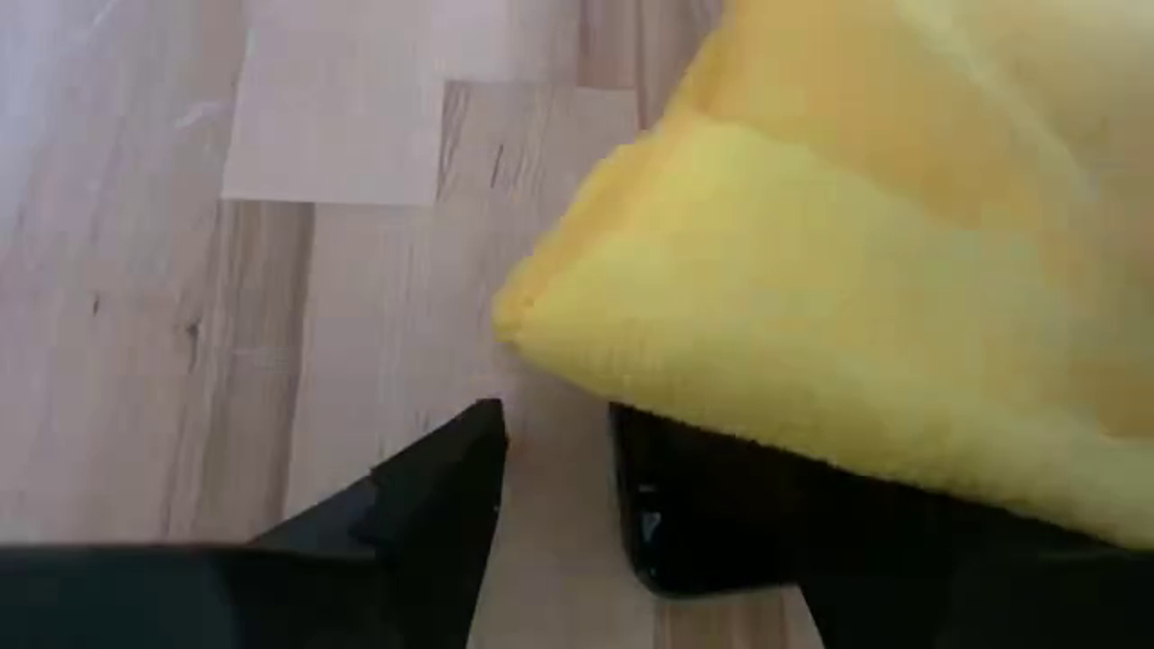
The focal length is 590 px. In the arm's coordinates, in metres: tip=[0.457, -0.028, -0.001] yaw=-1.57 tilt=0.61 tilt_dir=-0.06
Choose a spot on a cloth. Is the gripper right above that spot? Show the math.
Cloth: pixel (848, 309)
Spot straight below the gripper: (636, 432)
Gap right in the image ~ 0.024 m
Gap up in the image ~ 0.013 m
Image right, in the arm's axes = (cos(yaw), sin(yaw)) = (cos(-1.57), sin(-1.57)) = (0.001, -1.000)
Image up, in the arm's axes = (-sin(yaw), cos(yaw)) = (1.000, 0.001)
Move = gap right * image right + gap up * image up = 0.024 * (0.001, -1.000) + 0.013 * (1.000, 0.001) = (0.013, -0.024) m
Target = tip + move = (0.457, -0.028) + (0.013, -0.024) = (0.470, -0.052) m
Length of the move = sqrt(0.013**2 + (-0.024)**2) = 0.027 m
Lined up (within 0.02 m)? 0.027 >= 0.02, so no
